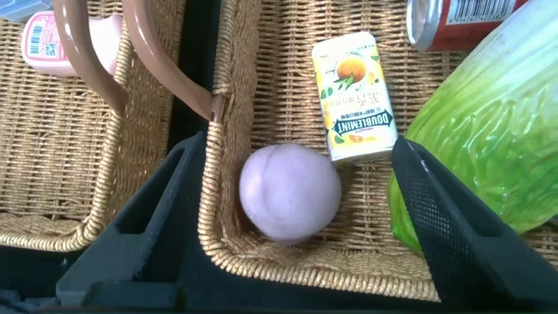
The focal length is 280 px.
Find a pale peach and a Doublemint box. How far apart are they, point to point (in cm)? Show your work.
Pale peach: at (289, 192), depth ≈ 17.0 cm
Doublemint box: at (354, 96), depth ≈ 17.6 cm
Difference across the image ≈ 7.1 cm
Depth difference = 17.6 - 17.0 = 0.6 cm
Straight-line distance = sqrt(difference across the image^2 + depth difference^2) = sqrt(7.1^2 + 0.6^2) = 7.1 cm
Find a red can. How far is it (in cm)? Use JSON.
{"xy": [453, 17], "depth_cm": 16.7}
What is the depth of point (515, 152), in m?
0.127
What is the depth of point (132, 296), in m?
0.060
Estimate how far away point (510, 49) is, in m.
0.134
